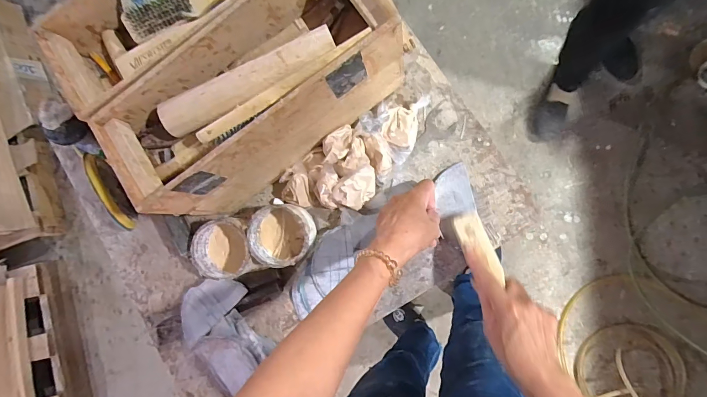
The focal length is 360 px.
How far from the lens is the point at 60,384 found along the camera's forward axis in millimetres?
1167

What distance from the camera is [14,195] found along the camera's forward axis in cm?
123.1

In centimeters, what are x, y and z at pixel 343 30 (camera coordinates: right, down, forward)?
(-1.1, -18.5, 39.3)

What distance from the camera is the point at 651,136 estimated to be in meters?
1.01

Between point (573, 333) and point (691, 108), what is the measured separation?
2.284ft

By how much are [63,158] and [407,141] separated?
0.56 meters

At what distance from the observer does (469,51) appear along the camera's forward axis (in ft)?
3.60

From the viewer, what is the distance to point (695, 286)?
3.166ft

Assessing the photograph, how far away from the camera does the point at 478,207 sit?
1.534 ft

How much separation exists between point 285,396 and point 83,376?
1.35m

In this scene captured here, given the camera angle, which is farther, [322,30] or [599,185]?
[599,185]

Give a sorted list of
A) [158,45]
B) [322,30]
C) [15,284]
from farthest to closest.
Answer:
[15,284] → [158,45] → [322,30]

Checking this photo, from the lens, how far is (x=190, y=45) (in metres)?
0.35

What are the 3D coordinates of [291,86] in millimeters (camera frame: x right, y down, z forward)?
(-60, -109, 347)

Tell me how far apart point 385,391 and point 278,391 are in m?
0.41

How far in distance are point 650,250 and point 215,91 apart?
1.21 m

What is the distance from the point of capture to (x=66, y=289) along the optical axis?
1253 millimetres

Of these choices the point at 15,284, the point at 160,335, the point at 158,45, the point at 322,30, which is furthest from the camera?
the point at 15,284

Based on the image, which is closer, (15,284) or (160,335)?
(160,335)

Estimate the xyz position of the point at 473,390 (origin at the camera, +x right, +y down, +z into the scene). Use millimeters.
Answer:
(182, 291, 540)

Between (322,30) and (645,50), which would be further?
(645,50)

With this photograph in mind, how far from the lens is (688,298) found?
96.0 centimetres

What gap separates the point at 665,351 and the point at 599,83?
0.77 metres
